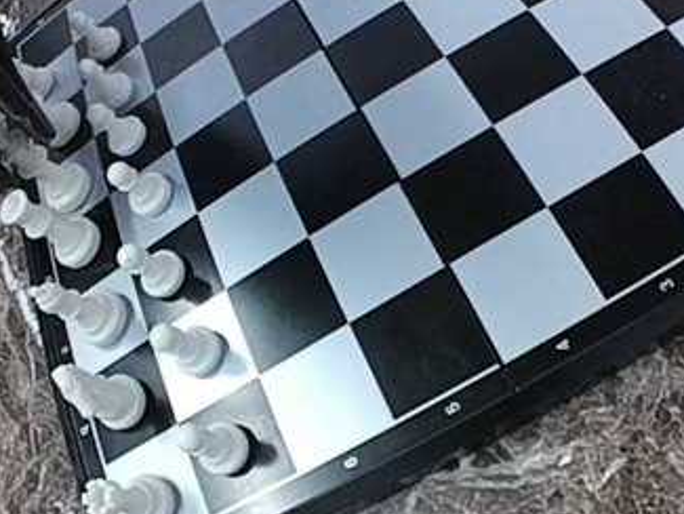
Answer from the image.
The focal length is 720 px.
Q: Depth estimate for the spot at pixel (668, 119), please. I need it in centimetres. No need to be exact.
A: 19 cm.
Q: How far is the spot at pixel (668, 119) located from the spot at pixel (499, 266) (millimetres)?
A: 65 mm.
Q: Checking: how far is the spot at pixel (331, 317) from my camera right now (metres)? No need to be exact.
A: 0.21 m.
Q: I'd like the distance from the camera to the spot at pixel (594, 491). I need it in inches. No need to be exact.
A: 7 in.
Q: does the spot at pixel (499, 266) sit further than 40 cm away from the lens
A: No.
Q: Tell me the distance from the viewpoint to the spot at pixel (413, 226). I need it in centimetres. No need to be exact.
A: 21 cm.
